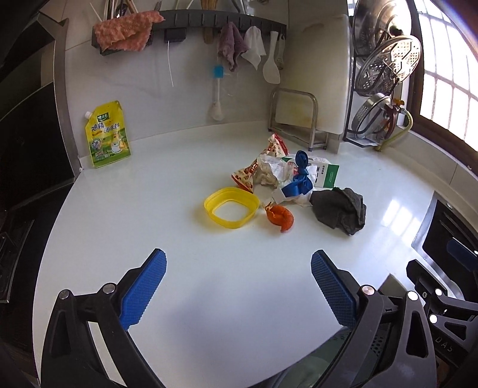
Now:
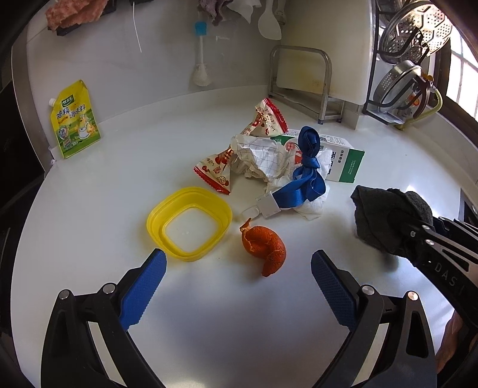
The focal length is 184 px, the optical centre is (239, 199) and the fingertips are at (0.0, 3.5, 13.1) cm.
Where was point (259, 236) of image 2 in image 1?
[277, 209]
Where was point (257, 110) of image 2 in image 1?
[269, 141]
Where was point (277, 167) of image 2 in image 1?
[283, 175]
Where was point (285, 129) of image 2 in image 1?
[287, 153]
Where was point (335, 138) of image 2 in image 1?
[319, 158]
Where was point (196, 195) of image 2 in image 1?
[232, 192]
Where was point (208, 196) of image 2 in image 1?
[241, 193]
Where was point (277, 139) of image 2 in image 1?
[282, 159]
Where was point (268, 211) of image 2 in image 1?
[279, 200]
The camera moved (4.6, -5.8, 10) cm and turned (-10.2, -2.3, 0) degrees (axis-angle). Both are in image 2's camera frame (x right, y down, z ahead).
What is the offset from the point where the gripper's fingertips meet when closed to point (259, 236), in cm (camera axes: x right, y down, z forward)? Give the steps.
In image 1: (277, 209)
Lens distortion: small
With the camera's turn undone = (277, 209) rotated by (10.2, 2.3, 0) degrees = (285, 176)
Parallax in y = 176 − 236 = -60 px
Pixels from centre = 176 − 199 = -23 px
Depth = (focal length × move down − pixels from centre × move ahead) / parallax = (184 × (-5.8) − (-23) × 10) / (-60) = (-1067.2 − (-230)) / (-60) = -837.2 / (-60) = 14.0 cm
Right of the camera = (x − centre x) × depth / focal length = (259 − 239) × 14.0 / 184 = 1.5 cm
Down from the camera = (y − centre y) × depth / focal length = (236 − 199) × 14.0 / 184 = 2.8 cm
From the fingertips = (right, down, depth) − fingertips = (1.5, 2.8, 14.0) − (0.0, 3.5, 13.1) = (1.5, -0.7, 0.9) cm
Is that point where the fingertips would close? maybe
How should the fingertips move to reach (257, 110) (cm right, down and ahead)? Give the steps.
In image 1: (269, 141)
Lens distortion: too large to triangulate
Estimated depth ≈ 18.7 cm
Right of the camera ≈ 2.1 cm
Down from the camera ≈ -10.0 cm
From the fingertips = (right, down, depth) − fingertips = (2.1, -10.0, 18.7) − (0.0, 3.5, 13.1) = (2.1, -13.5, 5.6) cm
Is that point where the fingertips would close? no
